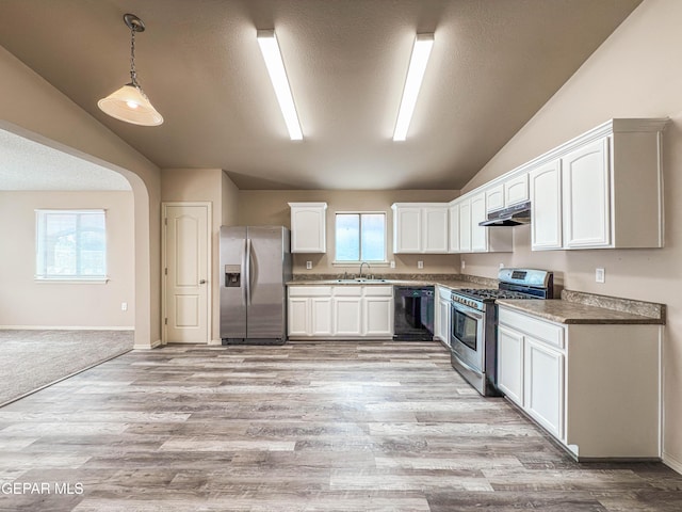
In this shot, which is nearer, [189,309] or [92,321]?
[189,309]

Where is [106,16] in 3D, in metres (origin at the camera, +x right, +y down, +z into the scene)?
(-1.77, -1.80, 2.27)

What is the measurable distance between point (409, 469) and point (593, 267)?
2.21m

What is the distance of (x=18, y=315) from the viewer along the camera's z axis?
5465 millimetres

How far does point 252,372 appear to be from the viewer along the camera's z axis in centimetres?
348

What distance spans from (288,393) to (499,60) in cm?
364

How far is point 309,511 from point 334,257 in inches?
161

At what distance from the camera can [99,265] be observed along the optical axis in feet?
18.3

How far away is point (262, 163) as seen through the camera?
14.6ft

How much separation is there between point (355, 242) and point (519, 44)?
354 cm

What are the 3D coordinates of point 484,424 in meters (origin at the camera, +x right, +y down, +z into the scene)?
(1.15, 1.35, 2.42)

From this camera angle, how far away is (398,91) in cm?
306

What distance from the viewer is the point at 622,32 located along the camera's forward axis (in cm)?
231

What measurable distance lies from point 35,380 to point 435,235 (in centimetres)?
545

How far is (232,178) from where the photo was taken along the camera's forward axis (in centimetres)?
498

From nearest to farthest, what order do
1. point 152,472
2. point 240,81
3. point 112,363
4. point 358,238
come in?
point 152,472, point 240,81, point 112,363, point 358,238

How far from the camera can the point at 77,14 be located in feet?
7.39

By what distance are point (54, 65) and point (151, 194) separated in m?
1.92

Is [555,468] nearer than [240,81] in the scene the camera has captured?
Yes

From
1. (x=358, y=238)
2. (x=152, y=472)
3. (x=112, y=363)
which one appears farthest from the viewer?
(x=358, y=238)

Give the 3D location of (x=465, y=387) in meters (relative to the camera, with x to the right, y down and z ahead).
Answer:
(1.27, 1.34, 3.08)

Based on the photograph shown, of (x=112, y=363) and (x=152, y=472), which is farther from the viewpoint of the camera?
(x=112, y=363)

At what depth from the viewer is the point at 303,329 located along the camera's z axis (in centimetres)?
472
